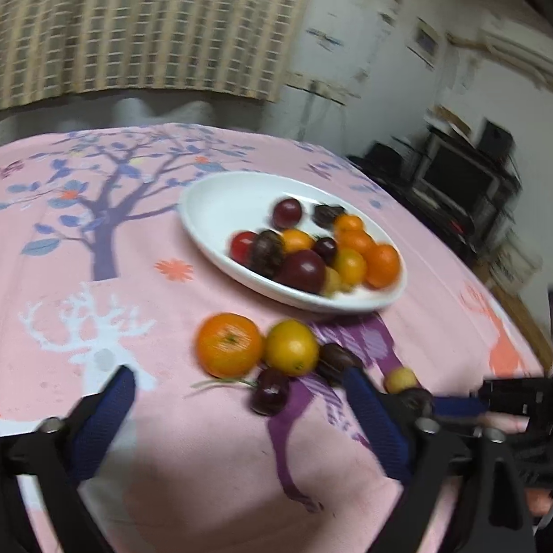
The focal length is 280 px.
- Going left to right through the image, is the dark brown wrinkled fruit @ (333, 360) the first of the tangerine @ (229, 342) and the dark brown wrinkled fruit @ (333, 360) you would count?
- no
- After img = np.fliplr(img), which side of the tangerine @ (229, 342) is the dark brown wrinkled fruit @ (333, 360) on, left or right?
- left
